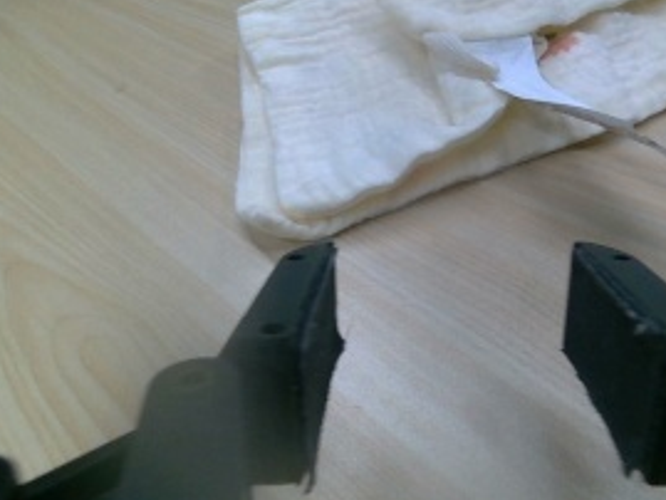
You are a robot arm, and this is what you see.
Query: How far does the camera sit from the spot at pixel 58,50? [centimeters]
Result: 29.5 cm.
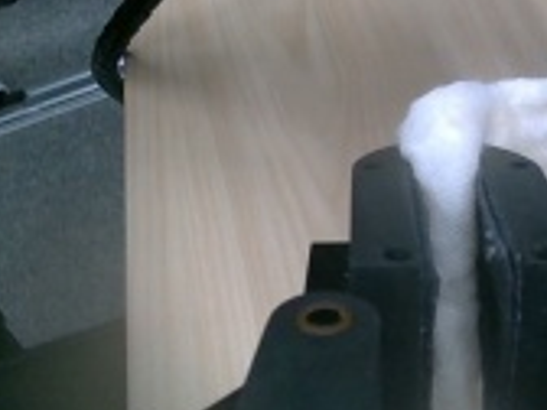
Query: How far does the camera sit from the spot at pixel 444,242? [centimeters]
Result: 9.2 cm.
